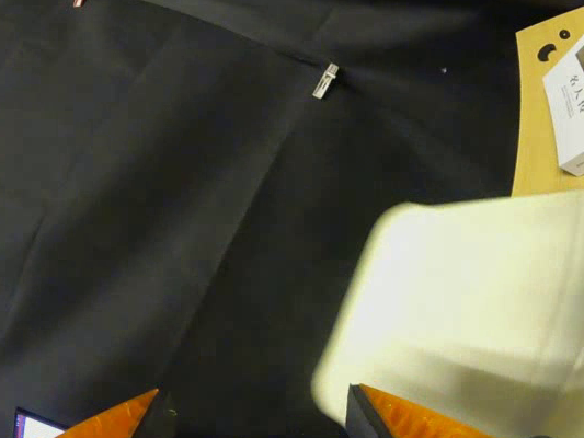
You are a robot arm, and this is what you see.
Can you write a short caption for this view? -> Orange gripper fingers in front of black cloth and a pale, rounded-corner surface.
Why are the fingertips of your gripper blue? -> They aren't blue; my fingertips are orange.
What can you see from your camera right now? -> I see black cloth with a small clip on it, a large blurry cream-coloured surface at the right, part of a yellowish wooden piece with a white box by it, and my two orange gripper fingertips at the bottom.
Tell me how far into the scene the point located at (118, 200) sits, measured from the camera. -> 66.2 centimetres
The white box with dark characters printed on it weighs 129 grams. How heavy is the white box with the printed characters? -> 129 grams.
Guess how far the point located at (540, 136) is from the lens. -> 42.5 centimetres
